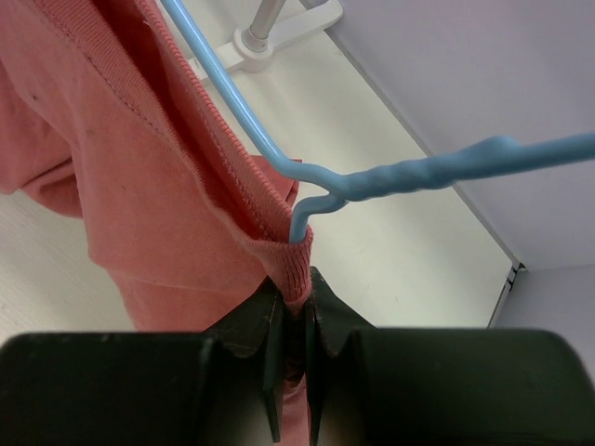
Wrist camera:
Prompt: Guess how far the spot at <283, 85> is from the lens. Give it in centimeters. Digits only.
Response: 51.8

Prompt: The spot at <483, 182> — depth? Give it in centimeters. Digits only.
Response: 63.8

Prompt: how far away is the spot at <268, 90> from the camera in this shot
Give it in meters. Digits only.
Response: 0.504

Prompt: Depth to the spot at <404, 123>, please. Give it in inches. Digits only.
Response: 24.7

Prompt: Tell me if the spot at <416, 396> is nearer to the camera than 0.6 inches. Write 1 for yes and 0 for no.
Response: 0

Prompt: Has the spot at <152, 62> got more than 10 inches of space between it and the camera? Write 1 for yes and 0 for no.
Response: 0

